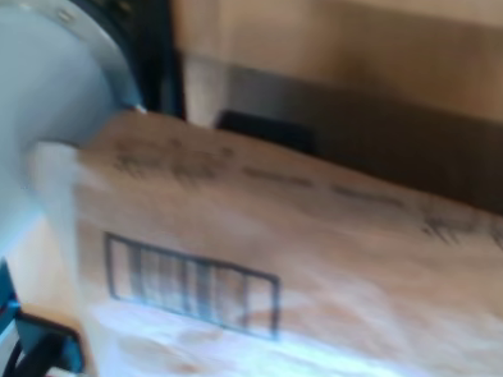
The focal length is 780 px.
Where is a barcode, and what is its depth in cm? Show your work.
Pixel: (223, 294)
Endpoints: (107, 265), (279, 308)
Size in the image = √((279 - 107)² + (308 - 265)²) = 177 px
Real size ≈ 7.5 cm
Distance = focal length × real size / size in the image = 780 × 7.5 / 177 = 33.1 cm
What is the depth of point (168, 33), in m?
0.371
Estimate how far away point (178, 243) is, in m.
0.301
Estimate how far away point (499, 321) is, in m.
0.272
